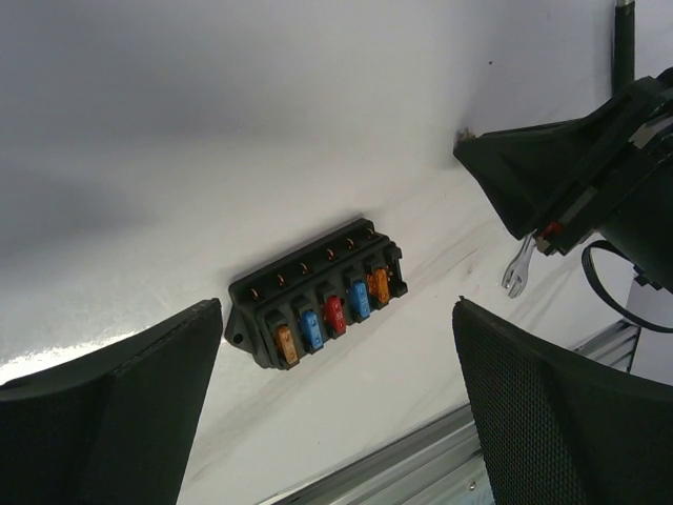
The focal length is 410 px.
Estimate how far from the lens the wrench seen at (517, 276) is. In cm, please. Round it. Number only. -> 38
Q: distance between pixel (308, 196) and pixel (117, 197) in cm? Round it. Number only. -> 9
How far is the wrench seen at (517, 276) from pixel (93, 392) in cm? Round it. Number only. -> 37
From the camera's point of view, is pixel (117, 197) or pixel (308, 196) farther away? -> pixel (308, 196)
Which is further off, pixel (75, 351) or pixel (326, 467)? -> pixel (326, 467)
Let me know the depth of pixel (93, 392). In cm, please. Round it. Number only. -> 7
